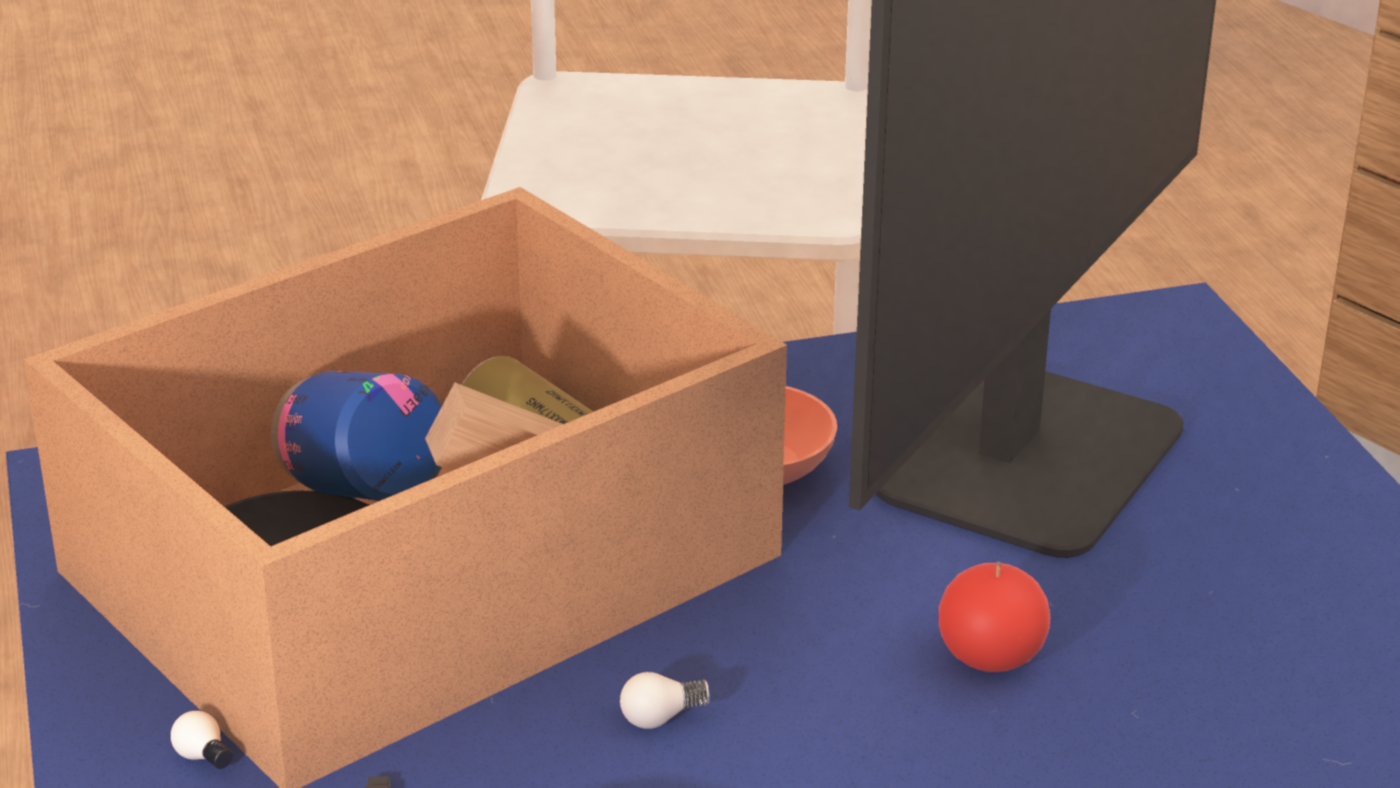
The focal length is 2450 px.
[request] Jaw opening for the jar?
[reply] 0.3 ft, roughly.
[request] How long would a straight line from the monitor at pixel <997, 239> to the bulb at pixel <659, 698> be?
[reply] approx 1.2 ft
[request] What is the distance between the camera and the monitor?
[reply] I'd say 5.3 ft.
